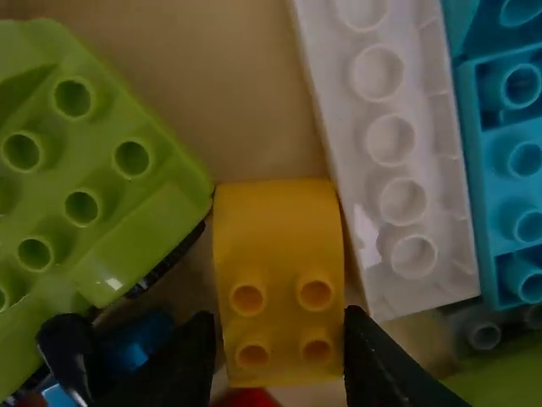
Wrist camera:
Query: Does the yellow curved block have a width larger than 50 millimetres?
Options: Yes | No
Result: No
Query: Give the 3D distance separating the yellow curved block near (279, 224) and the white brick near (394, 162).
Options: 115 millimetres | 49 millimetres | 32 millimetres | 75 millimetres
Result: 32 millimetres
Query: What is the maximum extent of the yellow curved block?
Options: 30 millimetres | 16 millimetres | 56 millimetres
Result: 56 millimetres
